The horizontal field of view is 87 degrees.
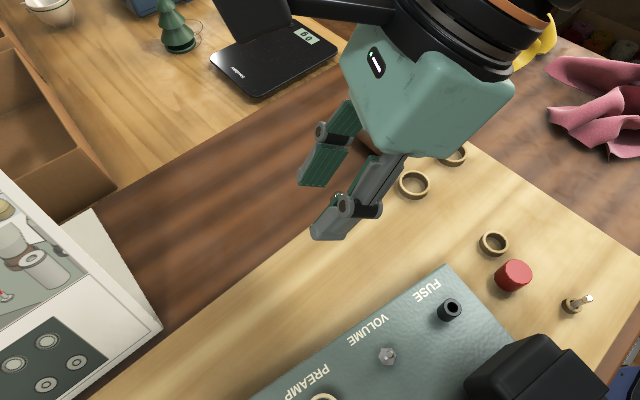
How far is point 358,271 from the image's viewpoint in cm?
36.3

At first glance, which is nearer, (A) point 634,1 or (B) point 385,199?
(B) point 385,199

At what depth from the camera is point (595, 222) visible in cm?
40.4

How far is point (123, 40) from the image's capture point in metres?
0.75

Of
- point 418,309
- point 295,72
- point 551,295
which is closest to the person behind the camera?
point 418,309

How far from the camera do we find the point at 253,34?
5.06 inches

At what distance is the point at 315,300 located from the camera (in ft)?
1.14

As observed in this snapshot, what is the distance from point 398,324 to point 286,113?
0.34 m

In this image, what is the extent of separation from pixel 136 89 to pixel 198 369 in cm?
56.6

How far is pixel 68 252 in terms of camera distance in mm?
274

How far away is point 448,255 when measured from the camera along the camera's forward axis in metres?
0.37

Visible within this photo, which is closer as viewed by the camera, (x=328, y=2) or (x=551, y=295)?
(x=328, y=2)

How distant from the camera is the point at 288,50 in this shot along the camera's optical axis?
691 millimetres

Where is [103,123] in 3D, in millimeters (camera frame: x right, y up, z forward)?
(-393, 139, 612)

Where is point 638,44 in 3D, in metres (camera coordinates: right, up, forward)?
(1.517, 0.741, 1.607)

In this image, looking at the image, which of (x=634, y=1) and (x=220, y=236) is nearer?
(x=220, y=236)

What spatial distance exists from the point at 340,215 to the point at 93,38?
2.744 ft

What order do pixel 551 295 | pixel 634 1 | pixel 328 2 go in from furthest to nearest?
1. pixel 634 1
2. pixel 551 295
3. pixel 328 2

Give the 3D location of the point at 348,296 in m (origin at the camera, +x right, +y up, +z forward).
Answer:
(0.029, -0.100, 0.349)

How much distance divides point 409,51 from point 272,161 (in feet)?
1.10

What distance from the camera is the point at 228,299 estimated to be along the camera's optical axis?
0.35 metres

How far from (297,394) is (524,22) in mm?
275

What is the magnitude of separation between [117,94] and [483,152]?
65.8 cm
